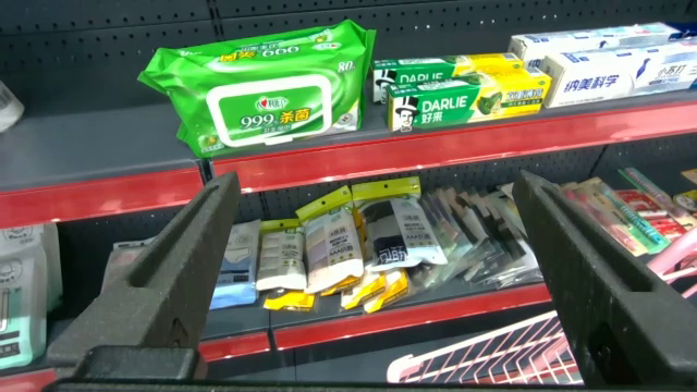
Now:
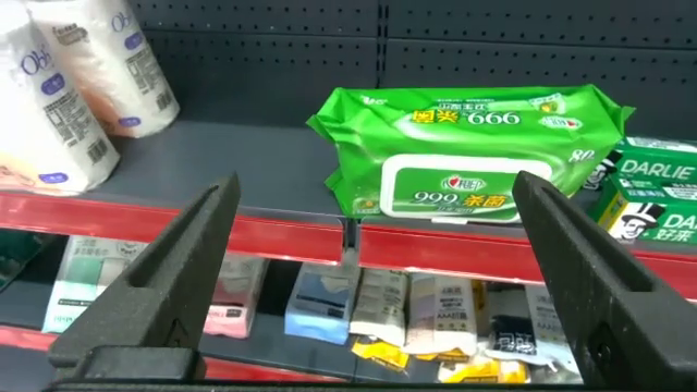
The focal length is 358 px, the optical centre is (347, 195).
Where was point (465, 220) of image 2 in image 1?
[290, 137]
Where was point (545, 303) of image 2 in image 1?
[411, 220]
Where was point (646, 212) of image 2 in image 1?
[408, 104]
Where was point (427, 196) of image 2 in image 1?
[251, 120]
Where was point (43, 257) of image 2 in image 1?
out of view
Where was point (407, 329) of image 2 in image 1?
[308, 273]
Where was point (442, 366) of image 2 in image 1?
[343, 295]
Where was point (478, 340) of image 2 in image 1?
[365, 263]
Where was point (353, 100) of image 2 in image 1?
[172, 55]
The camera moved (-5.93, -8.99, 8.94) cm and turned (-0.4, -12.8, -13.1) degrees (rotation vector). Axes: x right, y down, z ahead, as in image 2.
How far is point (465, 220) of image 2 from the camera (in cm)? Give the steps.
Match in image 1: (290, 137)
Lens distortion: small
With the camera's turn undone = (290, 137) rotated by (0.4, 12.8, 13.1) degrees = (385, 133)
Disparity in y = 133 - 220 = -87 px
Pixels from centre = 133 - 195 = -62 px
Depth = (focal length * move down - pixels from centre * move ahead) / disparity = (358 * (-8.99) - (-62) * 8.94) / (-87) = (-3218.42 - (-554.28)) / (-87) = -2664.14 / (-87) = 30.6 cm
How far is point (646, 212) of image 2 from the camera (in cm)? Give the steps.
Match in image 1: (408, 104)
Lens distortion: small
With the camera's turn undone = (408, 104) rotated by (0.4, 12.8, 13.1) degrees = (516, 122)
Disparity in x = 516 - 646 = -130 px
Pixels from centre = 516 - 347 = 169 px
Depth = (focal length * move right - pixels from centre * move ahead) / disparity = (358 * (-5.93) - 169 * 8.94) / (-130) = (-2122.94 - 1510.86) / (-130) = -3633.8 / (-130) = 28.0 cm
